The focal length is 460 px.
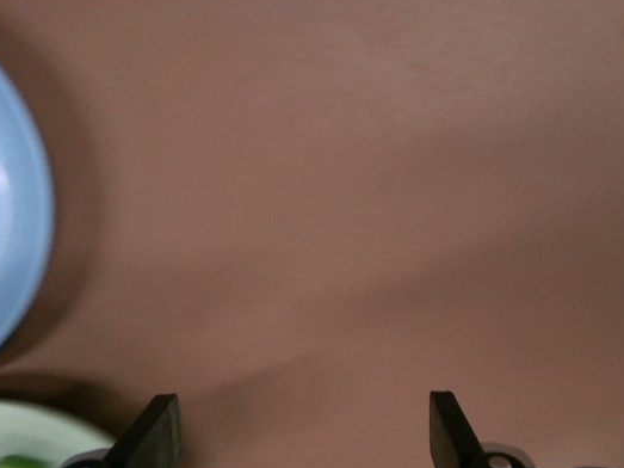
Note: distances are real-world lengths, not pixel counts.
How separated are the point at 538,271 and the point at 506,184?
0.194 ft

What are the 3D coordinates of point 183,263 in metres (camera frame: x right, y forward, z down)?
(-0.069, 0.254, 0.016)

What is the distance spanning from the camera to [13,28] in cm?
23.0

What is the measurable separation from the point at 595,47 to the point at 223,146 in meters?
0.225

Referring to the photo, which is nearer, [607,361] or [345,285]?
[345,285]

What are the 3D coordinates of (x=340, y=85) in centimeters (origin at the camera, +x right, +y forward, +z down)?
(1.6, 25.0, -8.1)

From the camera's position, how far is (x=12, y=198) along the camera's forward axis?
0.236 metres

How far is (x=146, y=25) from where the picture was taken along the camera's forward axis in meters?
0.236

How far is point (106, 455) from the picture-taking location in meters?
0.117

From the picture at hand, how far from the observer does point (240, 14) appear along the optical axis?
240 mm

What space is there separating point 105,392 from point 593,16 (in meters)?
0.352

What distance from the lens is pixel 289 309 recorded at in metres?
0.264

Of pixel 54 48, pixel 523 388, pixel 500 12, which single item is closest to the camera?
pixel 54 48

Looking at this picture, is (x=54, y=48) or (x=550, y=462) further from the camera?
(x=550, y=462)

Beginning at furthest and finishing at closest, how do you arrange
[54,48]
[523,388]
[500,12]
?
[523,388]
[500,12]
[54,48]

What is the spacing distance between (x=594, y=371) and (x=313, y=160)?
23.0 cm

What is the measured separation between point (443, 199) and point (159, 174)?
158 millimetres

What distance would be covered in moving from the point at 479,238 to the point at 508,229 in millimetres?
20

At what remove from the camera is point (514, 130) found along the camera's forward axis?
0.868ft

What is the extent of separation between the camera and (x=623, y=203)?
27.9 centimetres

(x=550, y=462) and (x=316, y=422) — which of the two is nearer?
(x=316, y=422)

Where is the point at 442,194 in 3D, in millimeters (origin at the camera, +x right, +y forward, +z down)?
(76, 265, -23)

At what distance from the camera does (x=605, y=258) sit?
11.11 inches
